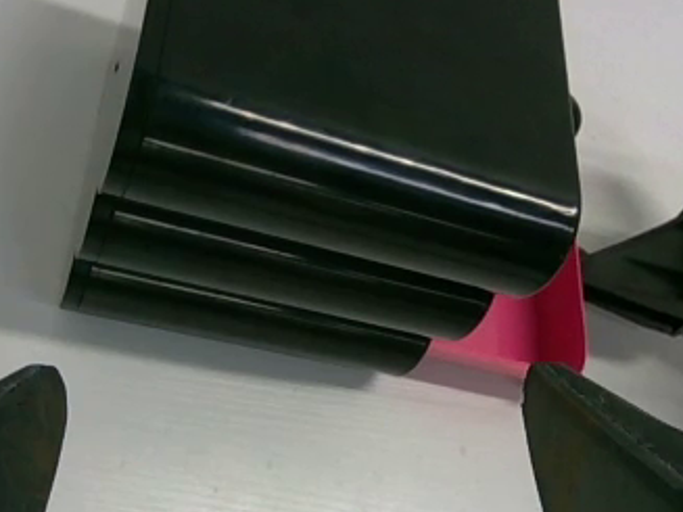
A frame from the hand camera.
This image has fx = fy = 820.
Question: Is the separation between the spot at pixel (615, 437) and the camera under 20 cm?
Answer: Yes

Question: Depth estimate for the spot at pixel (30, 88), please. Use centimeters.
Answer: 45.9 cm from the camera.

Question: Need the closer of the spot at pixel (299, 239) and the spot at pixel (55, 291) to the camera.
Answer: Should be the spot at pixel (299, 239).

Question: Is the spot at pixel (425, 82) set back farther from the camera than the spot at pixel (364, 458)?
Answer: No

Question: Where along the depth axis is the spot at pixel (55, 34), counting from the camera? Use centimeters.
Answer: Estimated at 48.1 cm.

